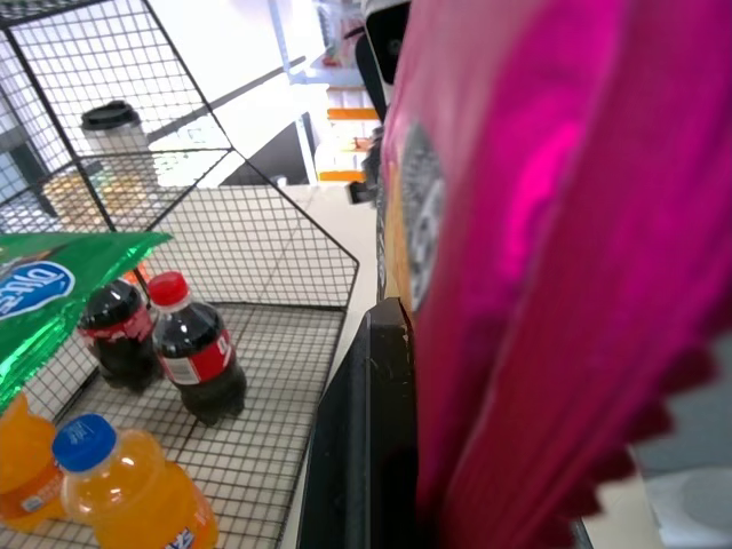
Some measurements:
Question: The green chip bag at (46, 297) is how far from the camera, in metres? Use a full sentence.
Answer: The camera is separated from the green chip bag at (46, 297) by 0.222 metres.

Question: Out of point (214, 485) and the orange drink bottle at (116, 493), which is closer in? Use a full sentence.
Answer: Between the orange drink bottle at (116, 493) and point (214, 485), the nearer to the camera turns out to be the orange drink bottle at (116, 493).

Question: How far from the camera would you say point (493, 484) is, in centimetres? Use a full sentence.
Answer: Seen from the camera, point (493, 484) lies at a depth of 6.7 centimetres.

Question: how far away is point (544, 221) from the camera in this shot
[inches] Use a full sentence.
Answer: Seen from the camera, point (544, 221) lies at a depth of 2.6 inches.

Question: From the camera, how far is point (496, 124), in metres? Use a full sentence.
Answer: Along the camera's viewing axis, point (496, 124) is 0.071 metres out.

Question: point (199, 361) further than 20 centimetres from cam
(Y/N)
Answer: Y.

